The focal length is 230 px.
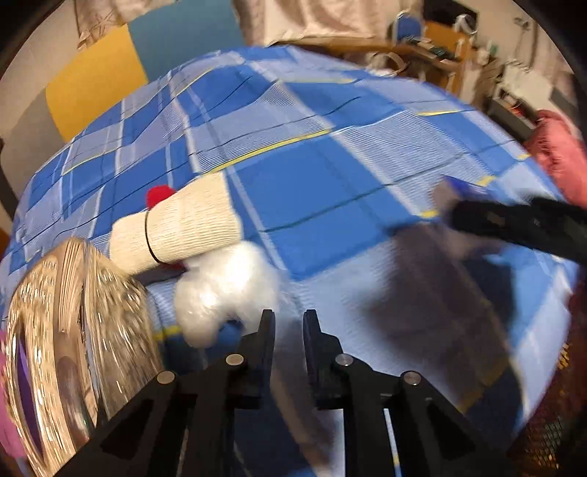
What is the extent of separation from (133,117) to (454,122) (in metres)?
0.740

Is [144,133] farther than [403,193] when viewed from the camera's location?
Yes

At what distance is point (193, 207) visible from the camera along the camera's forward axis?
14.0 cm

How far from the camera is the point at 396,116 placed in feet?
0.853

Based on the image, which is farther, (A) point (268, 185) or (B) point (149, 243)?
(A) point (268, 185)

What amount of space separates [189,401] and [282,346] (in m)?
0.085

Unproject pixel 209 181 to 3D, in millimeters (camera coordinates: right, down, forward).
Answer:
(-57, -54, 150)

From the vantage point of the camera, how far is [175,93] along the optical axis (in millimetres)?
356

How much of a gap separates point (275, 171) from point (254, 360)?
0.634ft

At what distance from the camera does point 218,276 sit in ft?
0.420

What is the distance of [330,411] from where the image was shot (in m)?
0.115

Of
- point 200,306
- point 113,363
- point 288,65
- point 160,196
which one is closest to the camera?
point 113,363

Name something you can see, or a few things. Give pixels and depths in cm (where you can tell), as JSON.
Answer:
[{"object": "cream ribbed knit cap", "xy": [183, 228], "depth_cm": 13.6}, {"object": "pink cushion", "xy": [558, 154]}, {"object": "ornate golden box", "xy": [73, 330]}, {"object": "red pompom", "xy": [160, 195], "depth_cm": 18.6}, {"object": "plush toy", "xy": [228, 294], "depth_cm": 12.6}]

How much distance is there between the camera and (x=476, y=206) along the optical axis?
0.282ft

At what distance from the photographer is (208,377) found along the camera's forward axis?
0.067 metres

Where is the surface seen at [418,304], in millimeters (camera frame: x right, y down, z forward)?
(94, 35, 143)

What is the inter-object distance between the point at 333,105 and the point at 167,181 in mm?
255

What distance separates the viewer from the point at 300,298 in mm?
156
